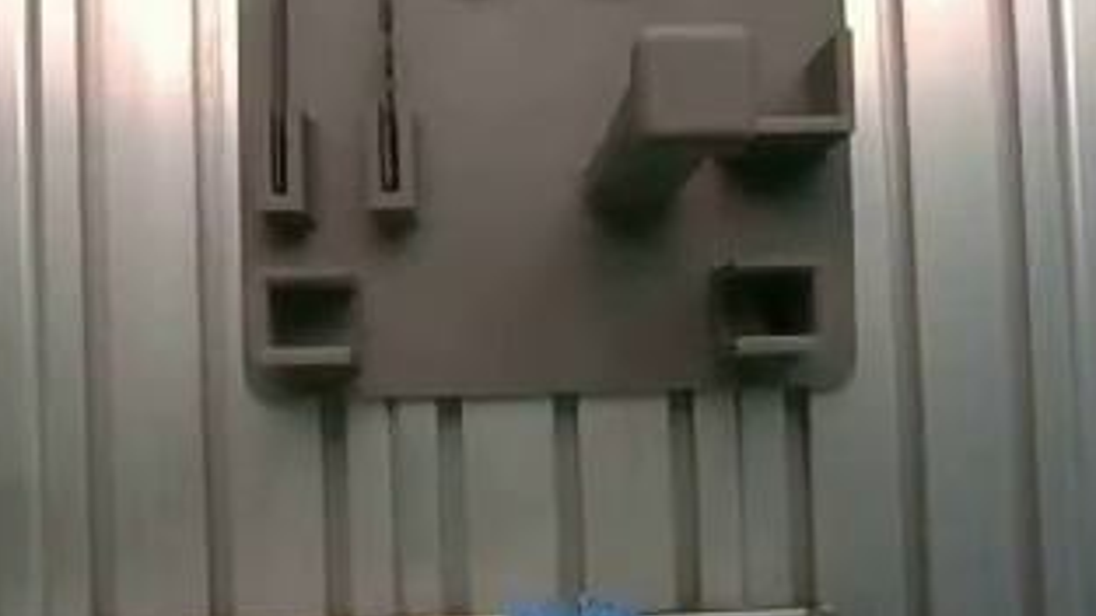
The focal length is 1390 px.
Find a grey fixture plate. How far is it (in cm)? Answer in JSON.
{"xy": [555, 64], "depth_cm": 47.1}
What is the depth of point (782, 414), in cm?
47.8
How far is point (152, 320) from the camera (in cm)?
47.4
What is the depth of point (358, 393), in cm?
47.0
